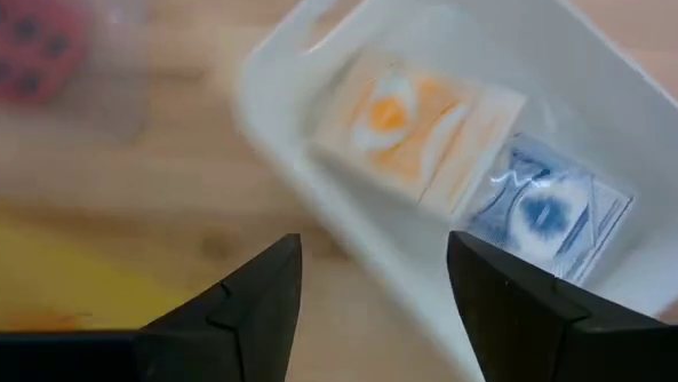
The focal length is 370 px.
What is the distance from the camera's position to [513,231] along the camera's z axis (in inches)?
7.36

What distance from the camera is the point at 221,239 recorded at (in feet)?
0.782

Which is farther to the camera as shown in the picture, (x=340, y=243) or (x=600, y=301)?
(x=340, y=243)

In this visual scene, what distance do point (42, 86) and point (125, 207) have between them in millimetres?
103

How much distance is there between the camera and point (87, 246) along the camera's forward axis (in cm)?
25.3

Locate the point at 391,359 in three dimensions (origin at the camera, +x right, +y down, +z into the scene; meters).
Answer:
(0.031, 0.099, 0.218)

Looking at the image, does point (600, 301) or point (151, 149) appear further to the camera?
point (151, 149)

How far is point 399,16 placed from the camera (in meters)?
0.203

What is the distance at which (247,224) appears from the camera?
236 millimetres

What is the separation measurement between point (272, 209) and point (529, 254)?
147mm

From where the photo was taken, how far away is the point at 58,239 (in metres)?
0.257

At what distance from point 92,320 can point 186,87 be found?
0.168m

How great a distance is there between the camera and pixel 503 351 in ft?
0.252

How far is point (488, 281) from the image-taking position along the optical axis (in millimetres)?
82

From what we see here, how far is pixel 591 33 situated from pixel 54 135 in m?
0.327

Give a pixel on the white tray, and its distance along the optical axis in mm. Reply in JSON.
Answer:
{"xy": [325, 32], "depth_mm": 173}

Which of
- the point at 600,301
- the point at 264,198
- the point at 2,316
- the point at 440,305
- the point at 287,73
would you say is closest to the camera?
the point at 600,301

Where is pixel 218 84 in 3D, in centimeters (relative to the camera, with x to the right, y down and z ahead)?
(-7.8, -7.0, 24.4)
